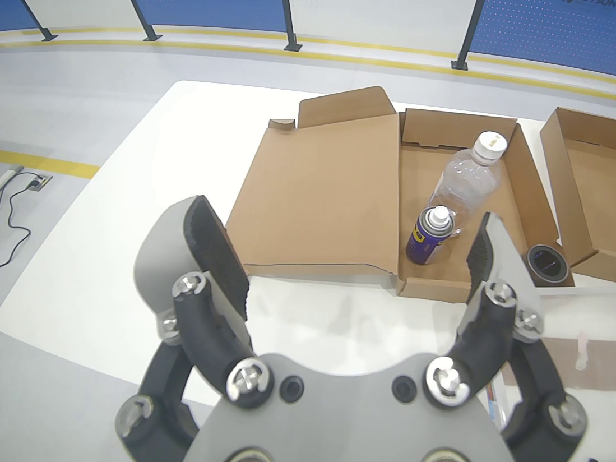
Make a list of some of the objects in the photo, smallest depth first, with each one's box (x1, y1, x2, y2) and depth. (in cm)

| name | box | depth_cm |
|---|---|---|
| clear plastic bottle | [428, 131, 507, 237] | 31.4 |
| blue spray can | [406, 206, 454, 265] | 31.8 |
| brown cardboard box | [226, 87, 558, 302] | 42.0 |

